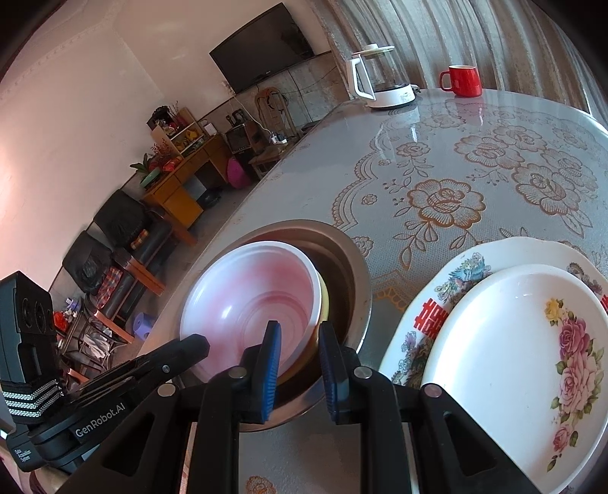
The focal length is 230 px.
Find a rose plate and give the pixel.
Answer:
[531, 361]

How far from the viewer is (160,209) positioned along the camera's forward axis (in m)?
2.19

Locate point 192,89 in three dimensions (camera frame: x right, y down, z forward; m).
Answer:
(-1.251, -2.091, 1.969)

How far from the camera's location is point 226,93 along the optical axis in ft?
6.28

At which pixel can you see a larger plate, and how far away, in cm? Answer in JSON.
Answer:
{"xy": [429, 304], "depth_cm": 11.7}

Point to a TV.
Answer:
(266, 46)

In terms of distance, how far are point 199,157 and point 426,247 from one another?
2809 mm

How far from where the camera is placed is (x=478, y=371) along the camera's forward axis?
99 millimetres

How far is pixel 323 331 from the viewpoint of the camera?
109 millimetres

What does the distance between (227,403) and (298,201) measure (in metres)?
0.30

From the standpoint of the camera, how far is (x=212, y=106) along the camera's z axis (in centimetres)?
212.9

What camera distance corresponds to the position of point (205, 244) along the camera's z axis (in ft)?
7.31

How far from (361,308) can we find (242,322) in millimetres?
112

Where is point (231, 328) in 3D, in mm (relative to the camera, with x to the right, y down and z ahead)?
(-57, 53, 190)

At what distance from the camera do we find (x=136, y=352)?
1.71m

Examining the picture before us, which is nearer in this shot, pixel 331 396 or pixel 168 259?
pixel 331 396

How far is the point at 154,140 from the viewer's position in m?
2.20

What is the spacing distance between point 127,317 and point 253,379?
2781mm

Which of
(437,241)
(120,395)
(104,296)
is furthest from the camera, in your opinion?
(104,296)

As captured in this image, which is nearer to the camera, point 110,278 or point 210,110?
point 110,278
